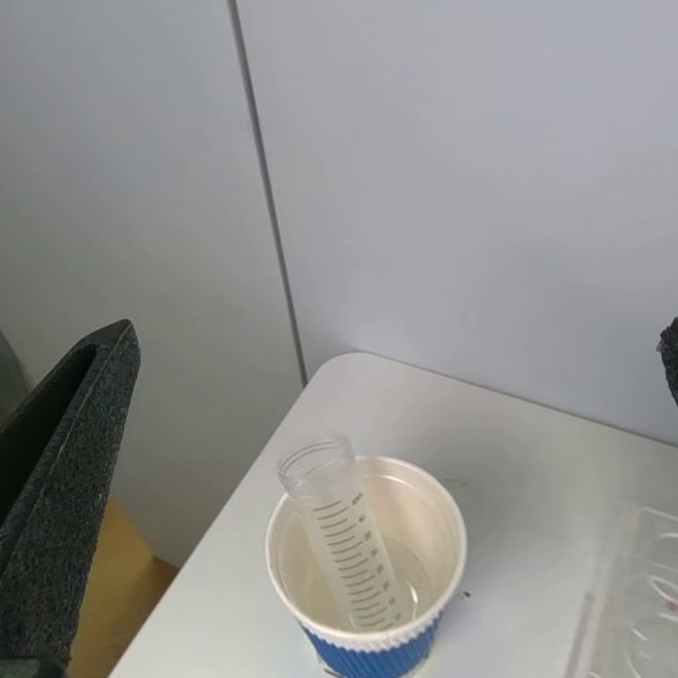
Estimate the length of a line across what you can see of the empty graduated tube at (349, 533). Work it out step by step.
True span ≈ 2.9 cm
Endpoints: (311, 547), (374, 525)
Apparent span = √((374 - 311)² + (547 - 525)²) = 67 px
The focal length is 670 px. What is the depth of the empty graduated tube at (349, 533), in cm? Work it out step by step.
Depth = focal length · true span / apparent span = 670 · 2.9 / 67 = 29.0 cm
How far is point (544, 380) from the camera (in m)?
0.40
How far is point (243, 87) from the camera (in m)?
0.34
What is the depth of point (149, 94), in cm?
37.7
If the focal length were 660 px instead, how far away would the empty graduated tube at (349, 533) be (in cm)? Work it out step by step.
Depth = focal length · true span / apparent span = 660 · 2.9 / 67 = 28.6 cm
